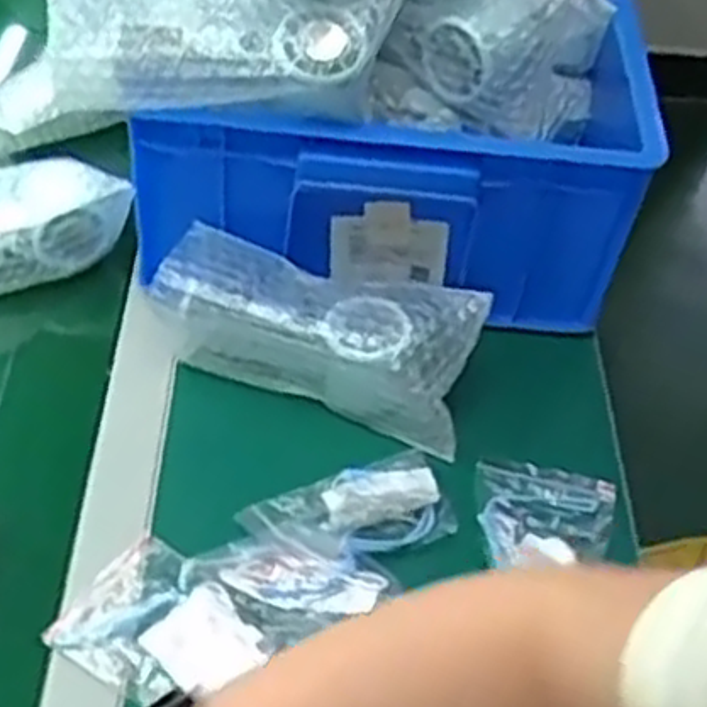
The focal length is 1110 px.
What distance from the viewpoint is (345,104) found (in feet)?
2.18

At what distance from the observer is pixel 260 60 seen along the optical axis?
25.42 inches

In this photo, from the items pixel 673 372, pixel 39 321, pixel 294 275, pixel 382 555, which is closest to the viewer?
pixel 382 555

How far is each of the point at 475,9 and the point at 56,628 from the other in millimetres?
446

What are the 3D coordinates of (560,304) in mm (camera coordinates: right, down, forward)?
(145, -35, 781)

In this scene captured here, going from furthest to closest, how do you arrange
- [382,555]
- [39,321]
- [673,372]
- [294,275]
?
[673,372] → [39,321] → [294,275] → [382,555]

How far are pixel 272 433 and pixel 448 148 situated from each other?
0.23 meters

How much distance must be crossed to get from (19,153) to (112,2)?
0.28 meters

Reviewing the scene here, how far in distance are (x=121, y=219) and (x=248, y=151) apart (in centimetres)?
13.9

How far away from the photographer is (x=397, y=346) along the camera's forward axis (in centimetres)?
69.2

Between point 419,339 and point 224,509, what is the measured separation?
0.20 metres

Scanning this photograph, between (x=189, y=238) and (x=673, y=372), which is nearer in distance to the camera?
(x=189, y=238)

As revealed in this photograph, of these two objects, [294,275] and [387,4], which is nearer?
[387,4]

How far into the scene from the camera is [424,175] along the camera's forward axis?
690 millimetres

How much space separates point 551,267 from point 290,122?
0.21 metres

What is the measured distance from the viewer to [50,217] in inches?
30.70

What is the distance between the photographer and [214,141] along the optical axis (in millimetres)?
699

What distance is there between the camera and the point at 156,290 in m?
0.72

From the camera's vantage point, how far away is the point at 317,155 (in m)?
0.69

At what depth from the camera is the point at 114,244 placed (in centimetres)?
79.9

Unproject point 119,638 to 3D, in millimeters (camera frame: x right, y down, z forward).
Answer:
(-126, 154, 599)

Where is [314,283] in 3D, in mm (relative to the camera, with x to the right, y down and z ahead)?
(-25, -45, 722)

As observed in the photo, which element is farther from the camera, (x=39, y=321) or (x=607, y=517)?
(x=39, y=321)
